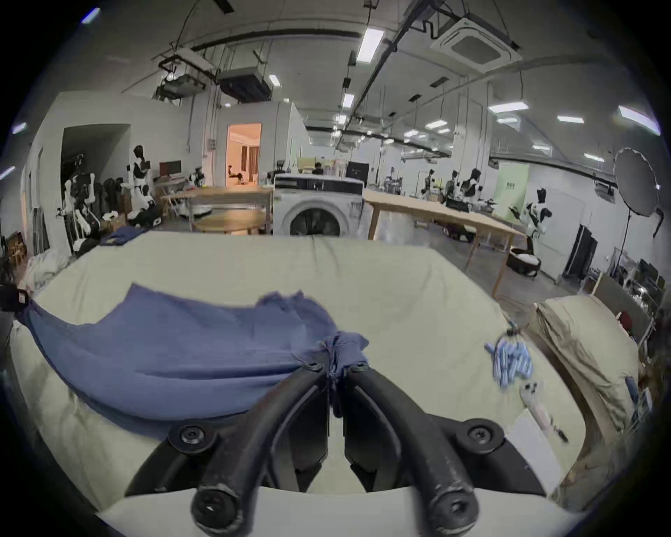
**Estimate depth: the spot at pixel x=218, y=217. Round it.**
5ft

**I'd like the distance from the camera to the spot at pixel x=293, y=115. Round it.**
16ft

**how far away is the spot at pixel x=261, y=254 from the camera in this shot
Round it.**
2ft

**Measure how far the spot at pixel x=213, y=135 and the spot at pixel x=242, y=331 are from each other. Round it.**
22ft

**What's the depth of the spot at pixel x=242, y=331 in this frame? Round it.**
1ft

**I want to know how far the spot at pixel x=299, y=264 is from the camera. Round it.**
2ft

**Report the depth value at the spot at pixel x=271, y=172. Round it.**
8ft

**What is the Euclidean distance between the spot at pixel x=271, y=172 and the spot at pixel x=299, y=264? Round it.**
7ft

